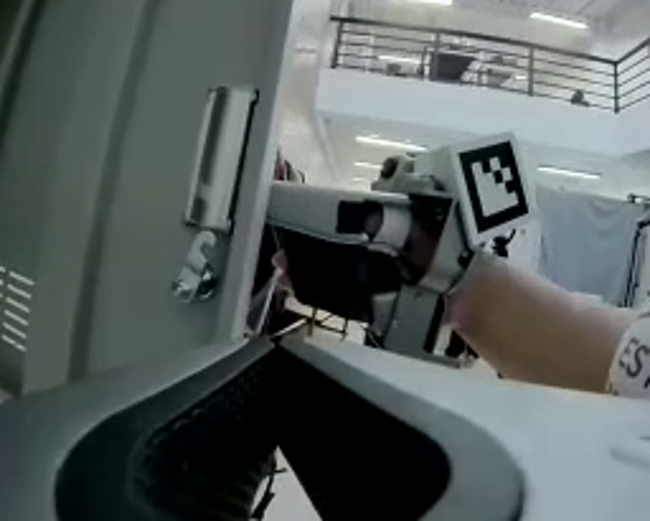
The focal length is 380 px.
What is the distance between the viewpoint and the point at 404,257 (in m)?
0.250

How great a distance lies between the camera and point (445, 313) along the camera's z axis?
0.270 meters

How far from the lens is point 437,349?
0.893 ft

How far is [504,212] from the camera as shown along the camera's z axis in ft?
0.797

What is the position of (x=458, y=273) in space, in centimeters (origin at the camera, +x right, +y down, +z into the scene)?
(8.2, 0.9, 23.8)

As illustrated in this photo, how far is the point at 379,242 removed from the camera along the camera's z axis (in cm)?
24.3

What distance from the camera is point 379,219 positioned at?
0.234m

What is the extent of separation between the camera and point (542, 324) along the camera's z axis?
0.273 m

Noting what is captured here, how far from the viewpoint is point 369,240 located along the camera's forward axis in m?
0.236

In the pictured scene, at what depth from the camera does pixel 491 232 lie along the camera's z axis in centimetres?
23.9
